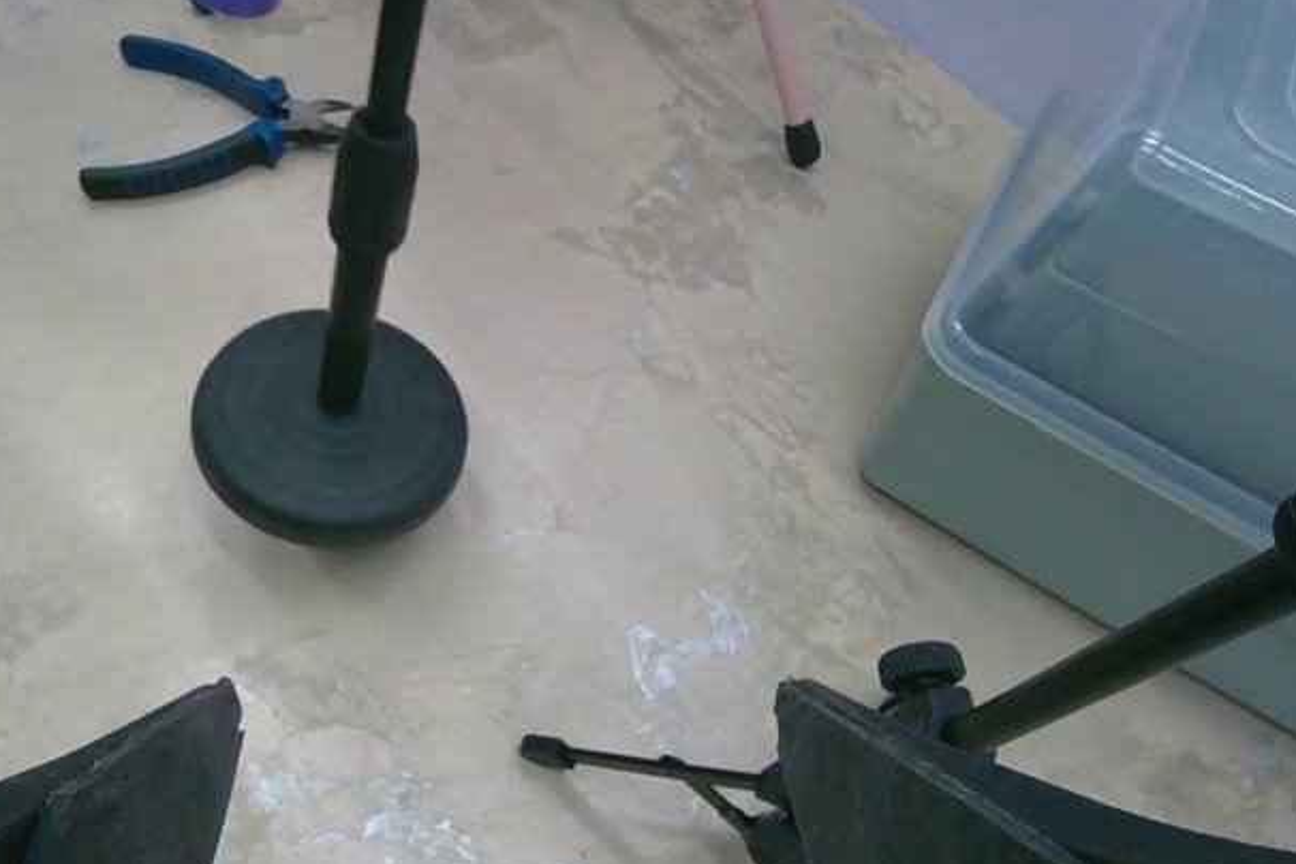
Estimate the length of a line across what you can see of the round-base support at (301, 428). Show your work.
True size ≈ 10.7 cm
Edges: (193, 428), (467, 428)
Size in the image = 467 - 193 = 274 px
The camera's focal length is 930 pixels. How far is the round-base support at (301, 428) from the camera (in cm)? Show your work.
Depth = focal length · true size / size in the image = 930 · 10.7 / 274 = 36.3 cm
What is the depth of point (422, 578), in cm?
41.1
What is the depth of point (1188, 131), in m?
0.289
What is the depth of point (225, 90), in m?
0.544
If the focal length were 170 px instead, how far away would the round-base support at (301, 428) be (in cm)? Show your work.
Depth = focal length · true size / size in the image = 170 · 10.7 / 274 = 6.6 cm
